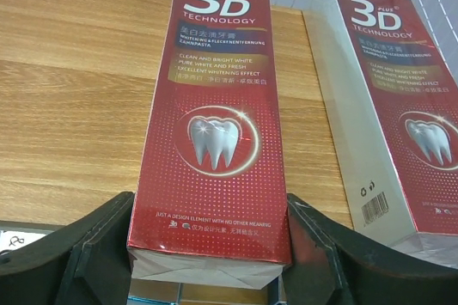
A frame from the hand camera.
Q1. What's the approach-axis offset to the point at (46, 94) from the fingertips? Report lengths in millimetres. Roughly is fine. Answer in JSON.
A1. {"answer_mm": 63}

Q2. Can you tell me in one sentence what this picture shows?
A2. A black gripper is around a red toothpaste box with a picture of a tooth on it, with a similar box to the right and a wood-grain surface behind.

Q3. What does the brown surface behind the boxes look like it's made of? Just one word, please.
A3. Wood

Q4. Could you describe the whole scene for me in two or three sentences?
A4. Two red boxes of whitening toothpaste, each printed with "3D" and a shiny tooth, are seen against a brown wood-grain surface. The box in the middle sits between the dark jaws of a gripper at the bottom of the view. The other box is on the right, showing a pale side with a barcode.

